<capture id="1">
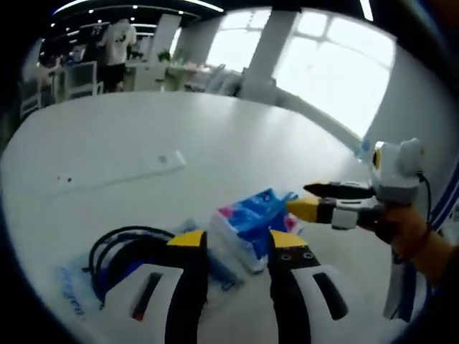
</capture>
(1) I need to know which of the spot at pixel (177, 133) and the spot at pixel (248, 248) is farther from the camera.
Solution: The spot at pixel (177, 133).
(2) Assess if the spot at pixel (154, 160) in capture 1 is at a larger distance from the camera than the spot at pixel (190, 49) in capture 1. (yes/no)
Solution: No.
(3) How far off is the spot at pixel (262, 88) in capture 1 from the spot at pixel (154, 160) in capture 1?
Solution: Approx. 125.7 cm.
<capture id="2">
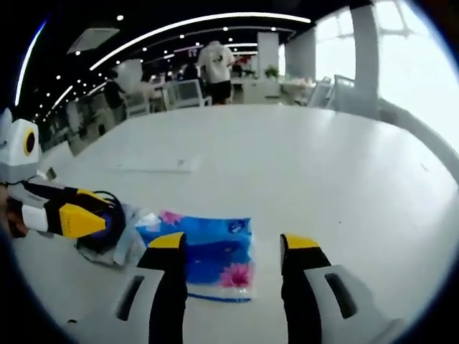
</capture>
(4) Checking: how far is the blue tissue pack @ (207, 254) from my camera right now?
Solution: Approx. 13.8 cm.
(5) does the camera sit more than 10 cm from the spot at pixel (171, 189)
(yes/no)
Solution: Yes.
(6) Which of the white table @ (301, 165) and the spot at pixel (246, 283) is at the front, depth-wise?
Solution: The spot at pixel (246, 283).
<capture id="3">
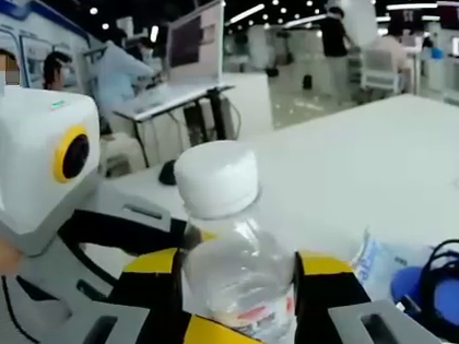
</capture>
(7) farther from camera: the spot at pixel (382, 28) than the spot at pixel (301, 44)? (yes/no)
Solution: No.
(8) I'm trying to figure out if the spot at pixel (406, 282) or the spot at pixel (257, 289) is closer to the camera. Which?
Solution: The spot at pixel (257, 289).
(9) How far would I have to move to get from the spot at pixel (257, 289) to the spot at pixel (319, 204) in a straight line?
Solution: Approx. 24.9 cm.
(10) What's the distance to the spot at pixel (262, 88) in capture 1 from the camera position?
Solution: Approx. 122.8 cm.
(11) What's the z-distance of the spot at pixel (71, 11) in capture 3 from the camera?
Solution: Approx. 252.7 cm.
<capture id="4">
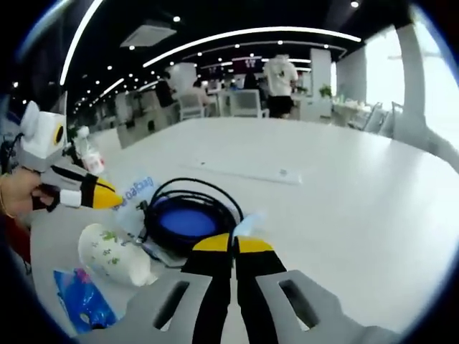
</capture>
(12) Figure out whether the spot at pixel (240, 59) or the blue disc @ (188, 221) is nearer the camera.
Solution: The blue disc @ (188, 221).
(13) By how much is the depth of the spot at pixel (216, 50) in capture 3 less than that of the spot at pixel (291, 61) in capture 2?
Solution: 333.1 cm.
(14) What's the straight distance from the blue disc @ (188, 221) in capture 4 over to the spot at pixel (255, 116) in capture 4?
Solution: Approx. 214.0 cm.
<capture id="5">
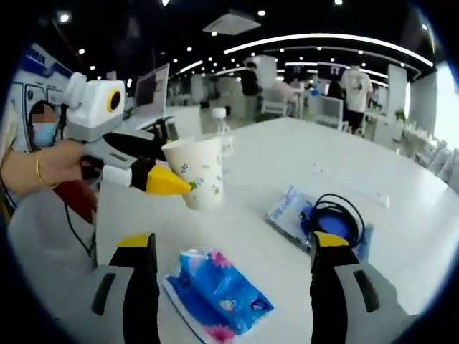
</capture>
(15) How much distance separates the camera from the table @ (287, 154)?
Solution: Approx. 50.1 cm.
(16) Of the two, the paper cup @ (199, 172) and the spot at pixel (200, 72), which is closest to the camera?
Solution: The paper cup @ (199, 172).
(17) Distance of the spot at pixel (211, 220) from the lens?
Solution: Approx. 27.8 cm.
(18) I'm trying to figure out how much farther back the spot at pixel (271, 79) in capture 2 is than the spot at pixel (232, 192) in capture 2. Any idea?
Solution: Approx. 232.0 cm.
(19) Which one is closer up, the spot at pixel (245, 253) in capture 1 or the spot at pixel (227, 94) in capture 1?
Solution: The spot at pixel (245, 253) in capture 1.
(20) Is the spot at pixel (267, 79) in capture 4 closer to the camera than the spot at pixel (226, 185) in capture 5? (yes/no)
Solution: No.
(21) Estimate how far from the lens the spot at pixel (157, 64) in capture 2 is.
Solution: Approx. 240.0 cm.
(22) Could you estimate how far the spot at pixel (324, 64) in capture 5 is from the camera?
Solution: Approx. 197.6 cm.
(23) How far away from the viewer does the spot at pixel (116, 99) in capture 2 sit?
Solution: Approx. 224.4 cm.
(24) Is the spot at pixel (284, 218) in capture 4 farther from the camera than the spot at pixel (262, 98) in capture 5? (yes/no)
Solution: No.
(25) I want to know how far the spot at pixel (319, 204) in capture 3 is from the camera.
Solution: Approx. 31.4 cm.
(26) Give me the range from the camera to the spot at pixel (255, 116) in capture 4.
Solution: Approx. 210.3 cm.
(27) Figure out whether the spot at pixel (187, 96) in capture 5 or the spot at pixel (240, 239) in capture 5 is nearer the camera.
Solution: The spot at pixel (240, 239) in capture 5.
